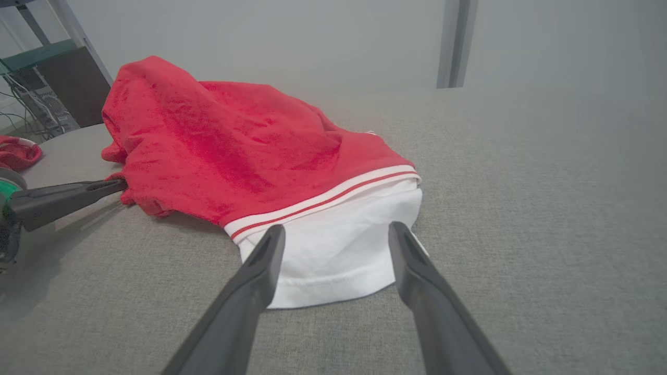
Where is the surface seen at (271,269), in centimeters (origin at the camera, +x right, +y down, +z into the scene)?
(-2.0, 2.7, 8.3)

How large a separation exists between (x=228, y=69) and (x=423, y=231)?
68.1cm

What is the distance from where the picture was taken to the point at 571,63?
614 millimetres

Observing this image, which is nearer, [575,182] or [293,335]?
[293,335]

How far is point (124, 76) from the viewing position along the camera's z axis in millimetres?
269

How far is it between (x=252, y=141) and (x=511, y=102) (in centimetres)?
33.5

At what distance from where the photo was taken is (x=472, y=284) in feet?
0.511

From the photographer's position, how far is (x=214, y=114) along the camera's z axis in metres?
0.235

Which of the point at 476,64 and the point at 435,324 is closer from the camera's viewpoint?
the point at 435,324

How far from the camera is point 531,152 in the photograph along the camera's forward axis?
0.792 feet

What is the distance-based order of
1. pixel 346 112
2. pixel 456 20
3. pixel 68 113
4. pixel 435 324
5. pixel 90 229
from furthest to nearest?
pixel 68 113 > pixel 456 20 > pixel 346 112 > pixel 90 229 > pixel 435 324

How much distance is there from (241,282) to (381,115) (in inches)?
11.85

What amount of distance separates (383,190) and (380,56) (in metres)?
0.548

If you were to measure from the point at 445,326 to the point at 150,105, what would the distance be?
30.8cm

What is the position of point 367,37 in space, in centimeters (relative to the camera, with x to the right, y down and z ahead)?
(8.1, -35.3, 60.6)

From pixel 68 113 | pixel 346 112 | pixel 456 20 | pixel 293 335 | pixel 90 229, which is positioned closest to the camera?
pixel 293 335

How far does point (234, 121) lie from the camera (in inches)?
9.46

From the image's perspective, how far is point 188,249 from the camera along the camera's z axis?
0.195 m

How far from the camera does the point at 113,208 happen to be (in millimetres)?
244

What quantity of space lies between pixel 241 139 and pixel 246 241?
0.323ft

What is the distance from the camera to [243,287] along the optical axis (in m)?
0.073

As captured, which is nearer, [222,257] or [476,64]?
[222,257]

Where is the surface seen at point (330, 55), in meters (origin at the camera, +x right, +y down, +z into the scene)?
(-0.006, -0.323, 0.635)
